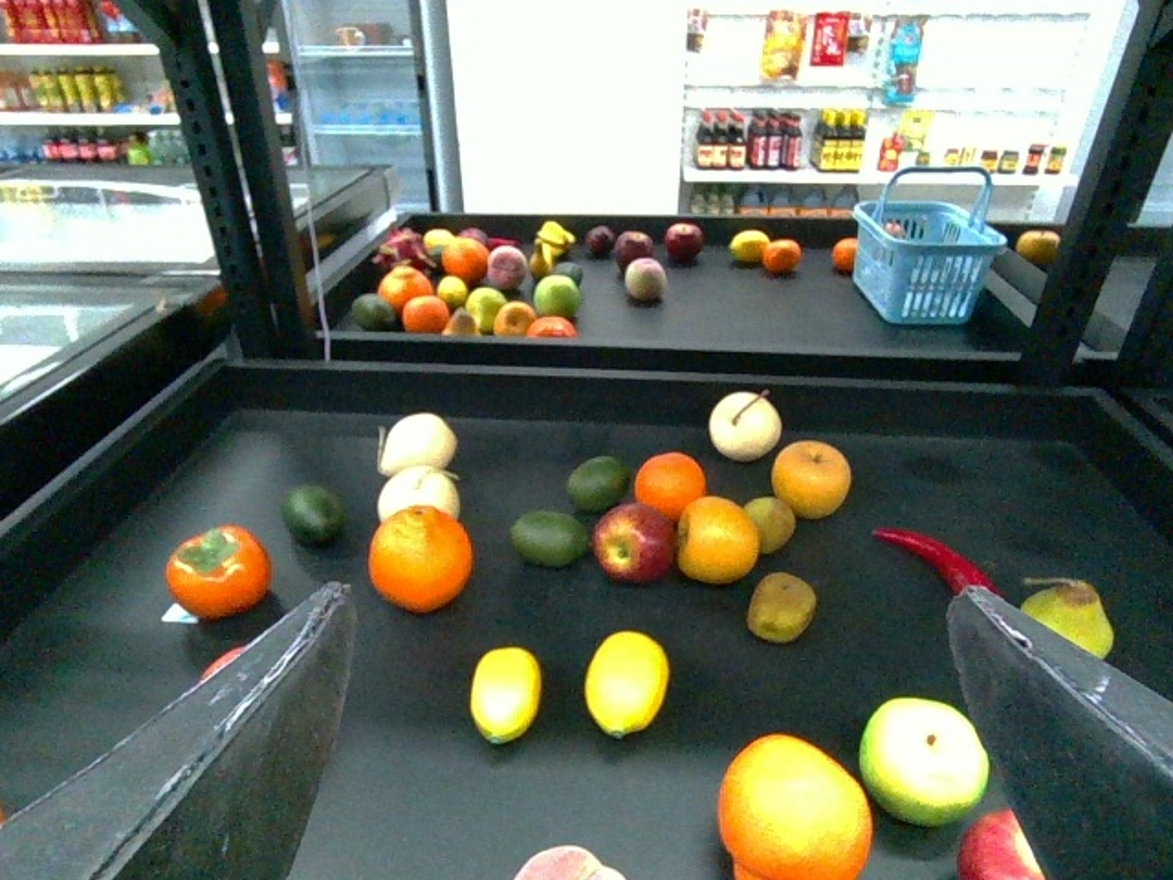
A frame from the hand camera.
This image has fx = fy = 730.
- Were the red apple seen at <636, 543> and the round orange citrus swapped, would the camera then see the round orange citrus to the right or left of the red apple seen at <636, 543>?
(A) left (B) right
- (B)
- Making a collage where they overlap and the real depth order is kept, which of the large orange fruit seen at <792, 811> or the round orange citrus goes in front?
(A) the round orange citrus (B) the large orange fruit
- (B)
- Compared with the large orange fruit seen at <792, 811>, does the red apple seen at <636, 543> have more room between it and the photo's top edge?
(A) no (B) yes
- (A)
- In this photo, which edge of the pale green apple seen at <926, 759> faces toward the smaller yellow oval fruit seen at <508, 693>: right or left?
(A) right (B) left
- (B)
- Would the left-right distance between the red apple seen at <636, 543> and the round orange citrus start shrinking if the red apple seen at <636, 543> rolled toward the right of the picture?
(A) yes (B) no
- (B)
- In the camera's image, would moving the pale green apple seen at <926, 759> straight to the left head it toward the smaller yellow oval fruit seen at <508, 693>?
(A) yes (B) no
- (A)
